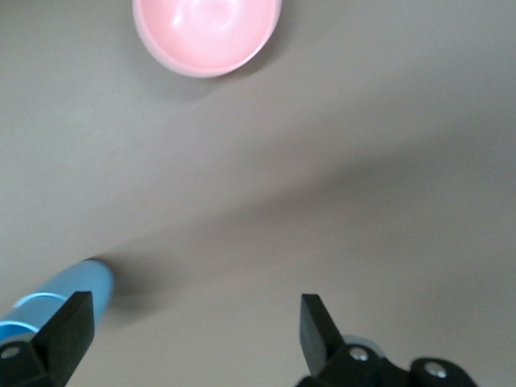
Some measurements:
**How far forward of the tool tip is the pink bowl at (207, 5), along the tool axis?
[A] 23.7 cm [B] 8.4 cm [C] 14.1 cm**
[A]

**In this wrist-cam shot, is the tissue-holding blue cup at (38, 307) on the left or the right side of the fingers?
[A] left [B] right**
[A]

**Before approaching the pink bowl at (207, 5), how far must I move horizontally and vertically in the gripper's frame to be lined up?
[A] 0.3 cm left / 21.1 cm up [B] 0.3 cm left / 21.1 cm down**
[A]

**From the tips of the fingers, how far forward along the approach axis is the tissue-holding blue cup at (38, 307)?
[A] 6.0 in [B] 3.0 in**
[A]

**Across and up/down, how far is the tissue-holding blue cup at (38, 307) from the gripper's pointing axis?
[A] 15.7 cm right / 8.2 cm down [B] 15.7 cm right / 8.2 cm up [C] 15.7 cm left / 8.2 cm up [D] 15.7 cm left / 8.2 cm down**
[D]

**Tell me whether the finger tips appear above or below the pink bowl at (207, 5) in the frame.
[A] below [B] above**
[A]

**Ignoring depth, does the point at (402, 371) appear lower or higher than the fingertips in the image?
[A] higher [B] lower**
[B]

